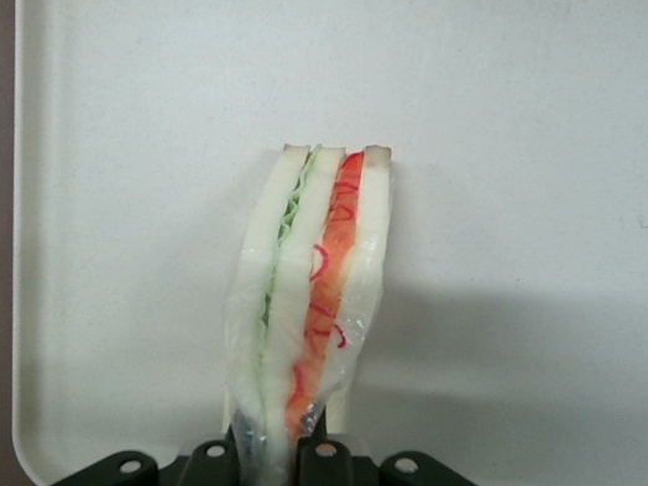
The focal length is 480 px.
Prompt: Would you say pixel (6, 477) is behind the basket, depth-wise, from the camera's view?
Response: no basket in view

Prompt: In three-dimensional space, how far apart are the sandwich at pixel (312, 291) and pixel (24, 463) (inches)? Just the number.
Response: 7.5

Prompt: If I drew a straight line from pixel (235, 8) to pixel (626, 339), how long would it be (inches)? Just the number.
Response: 9.1

